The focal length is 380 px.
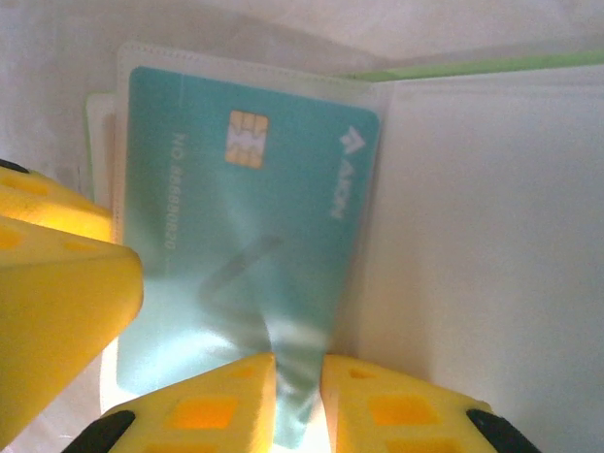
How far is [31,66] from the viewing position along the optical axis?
126 millimetres

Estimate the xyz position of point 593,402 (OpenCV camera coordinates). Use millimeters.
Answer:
(55, 33, 71)

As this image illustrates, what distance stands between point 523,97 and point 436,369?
5.7 centimetres

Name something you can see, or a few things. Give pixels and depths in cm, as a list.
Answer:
- teal card (246,214): 8.7 cm

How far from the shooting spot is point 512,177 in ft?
0.231

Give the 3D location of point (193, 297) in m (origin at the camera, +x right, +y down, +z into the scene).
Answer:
(-0.027, 0.018, 0.094)

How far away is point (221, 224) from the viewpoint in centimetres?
8.9

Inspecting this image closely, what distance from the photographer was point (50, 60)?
0.122 meters

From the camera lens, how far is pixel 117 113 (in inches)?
3.81

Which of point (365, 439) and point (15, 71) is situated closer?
point (365, 439)

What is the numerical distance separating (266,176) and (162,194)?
0.028 meters

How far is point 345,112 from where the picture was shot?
0.079 metres

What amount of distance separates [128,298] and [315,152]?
0.162ft

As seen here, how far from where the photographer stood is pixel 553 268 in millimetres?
70

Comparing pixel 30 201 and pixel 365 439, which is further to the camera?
pixel 30 201

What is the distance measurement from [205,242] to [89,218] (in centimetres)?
3.0

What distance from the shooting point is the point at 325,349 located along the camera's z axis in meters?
0.089
